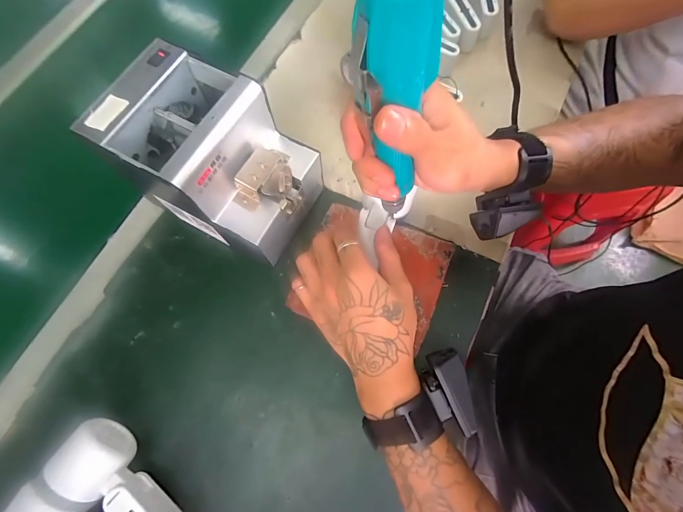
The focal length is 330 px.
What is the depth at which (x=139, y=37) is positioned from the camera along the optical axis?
1081 mm

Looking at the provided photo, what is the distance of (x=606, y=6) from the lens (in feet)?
1.292

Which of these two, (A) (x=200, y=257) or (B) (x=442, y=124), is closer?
(B) (x=442, y=124)

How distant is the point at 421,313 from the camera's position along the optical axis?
0.330 metres

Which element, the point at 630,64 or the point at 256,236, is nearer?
the point at 256,236

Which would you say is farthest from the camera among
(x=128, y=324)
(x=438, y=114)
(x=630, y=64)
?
(x=630, y=64)

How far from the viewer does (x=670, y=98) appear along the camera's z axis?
0.983 ft

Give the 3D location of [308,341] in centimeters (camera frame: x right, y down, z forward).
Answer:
(-3.6, 9.6, 36.3)

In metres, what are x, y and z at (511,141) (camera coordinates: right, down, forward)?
(0.143, -0.096, 0.273)

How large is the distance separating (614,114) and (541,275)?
0.289 metres

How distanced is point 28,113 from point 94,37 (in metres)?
0.312

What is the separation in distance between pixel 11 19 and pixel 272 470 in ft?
5.905

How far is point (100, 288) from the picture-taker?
38.1 cm

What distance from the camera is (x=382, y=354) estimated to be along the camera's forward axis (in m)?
0.270

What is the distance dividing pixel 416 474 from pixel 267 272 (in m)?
0.254

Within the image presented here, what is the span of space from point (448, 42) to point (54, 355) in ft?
2.000

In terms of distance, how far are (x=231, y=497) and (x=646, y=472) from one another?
34.1 centimetres

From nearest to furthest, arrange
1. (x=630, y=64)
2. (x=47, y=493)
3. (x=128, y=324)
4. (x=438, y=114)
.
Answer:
(x=438, y=114), (x=47, y=493), (x=128, y=324), (x=630, y=64)

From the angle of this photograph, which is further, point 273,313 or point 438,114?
point 273,313

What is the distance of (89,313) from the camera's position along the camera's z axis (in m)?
0.371

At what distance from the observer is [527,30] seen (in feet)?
1.570

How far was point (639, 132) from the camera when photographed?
28.9 cm

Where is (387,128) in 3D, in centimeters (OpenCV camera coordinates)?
(2.7, -7.4, 18.8)
